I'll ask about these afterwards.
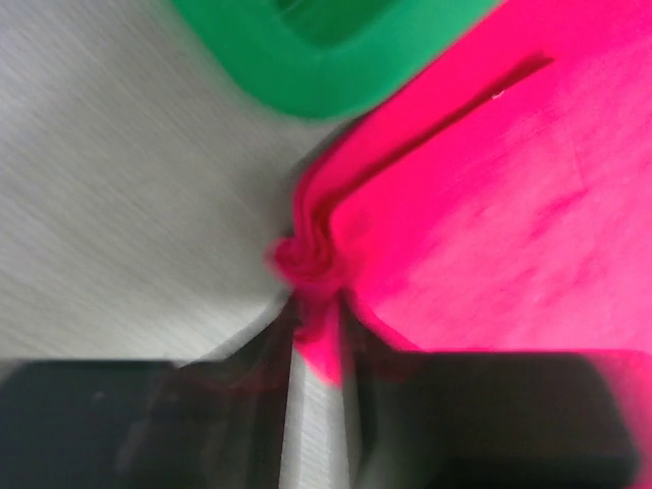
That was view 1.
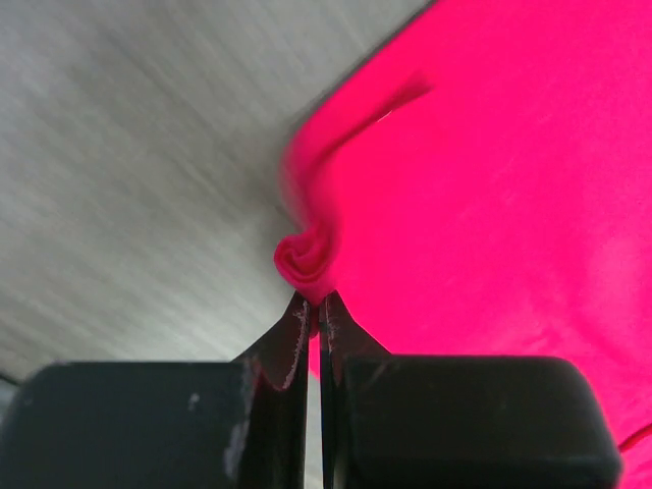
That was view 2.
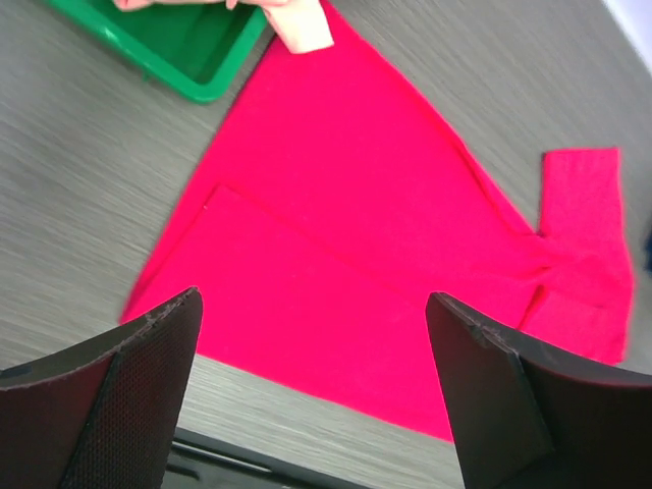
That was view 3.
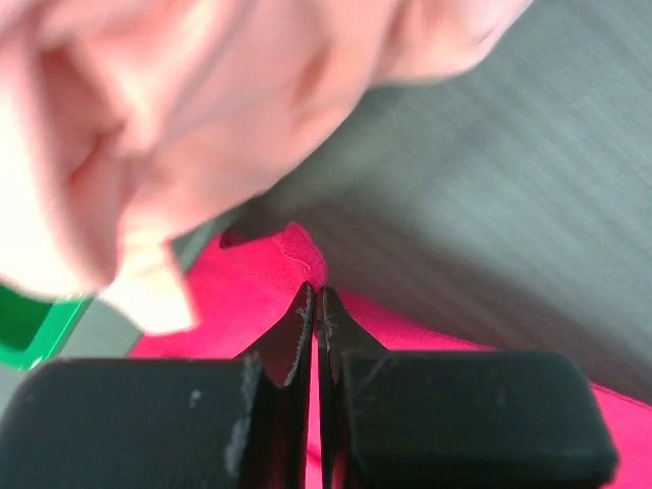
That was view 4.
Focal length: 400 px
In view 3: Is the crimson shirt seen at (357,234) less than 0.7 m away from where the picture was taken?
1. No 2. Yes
2
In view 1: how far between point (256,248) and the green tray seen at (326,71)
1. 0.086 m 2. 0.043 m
1
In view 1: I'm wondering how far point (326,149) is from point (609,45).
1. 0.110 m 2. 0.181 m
1
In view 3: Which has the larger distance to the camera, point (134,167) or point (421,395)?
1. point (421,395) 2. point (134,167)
1
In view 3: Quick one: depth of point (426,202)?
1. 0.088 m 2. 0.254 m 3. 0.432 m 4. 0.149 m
3
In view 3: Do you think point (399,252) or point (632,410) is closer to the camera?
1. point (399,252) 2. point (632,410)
2
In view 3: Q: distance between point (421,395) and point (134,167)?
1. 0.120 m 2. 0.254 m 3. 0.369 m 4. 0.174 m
3
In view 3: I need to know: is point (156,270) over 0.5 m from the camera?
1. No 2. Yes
1
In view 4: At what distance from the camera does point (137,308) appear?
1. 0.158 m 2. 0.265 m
1
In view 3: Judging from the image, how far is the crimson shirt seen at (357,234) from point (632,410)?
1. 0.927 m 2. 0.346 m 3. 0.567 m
2
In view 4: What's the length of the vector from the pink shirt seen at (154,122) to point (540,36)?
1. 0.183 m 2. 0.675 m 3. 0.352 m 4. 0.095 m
1
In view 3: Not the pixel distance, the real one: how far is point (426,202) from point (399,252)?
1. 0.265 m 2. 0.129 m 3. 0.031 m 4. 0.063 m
4
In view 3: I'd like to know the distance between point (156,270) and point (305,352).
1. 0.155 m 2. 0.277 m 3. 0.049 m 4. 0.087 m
1
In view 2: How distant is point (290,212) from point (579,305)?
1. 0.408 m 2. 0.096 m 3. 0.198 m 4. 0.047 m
3
